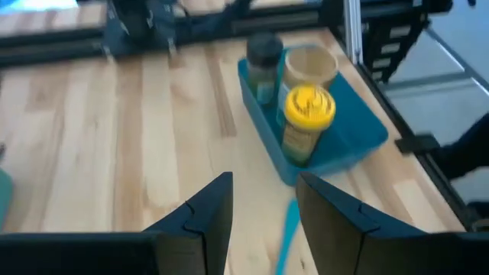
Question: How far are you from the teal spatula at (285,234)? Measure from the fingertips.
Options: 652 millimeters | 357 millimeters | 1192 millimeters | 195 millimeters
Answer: 195 millimeters

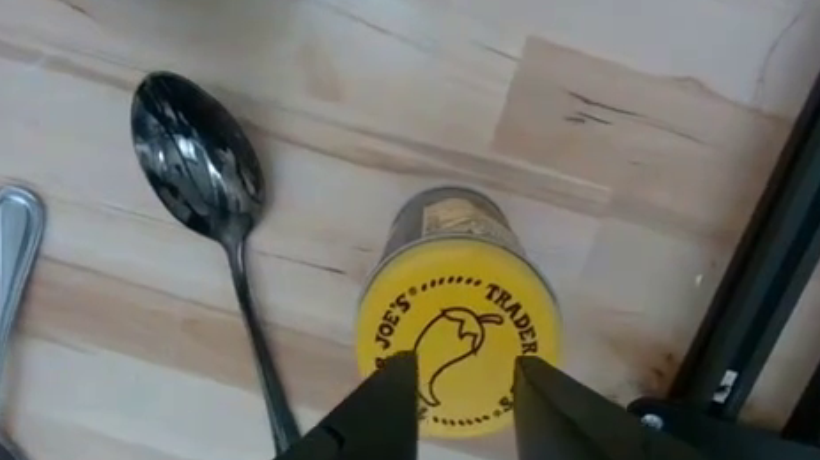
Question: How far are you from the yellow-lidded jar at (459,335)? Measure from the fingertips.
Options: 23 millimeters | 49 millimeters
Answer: 23 millimeters

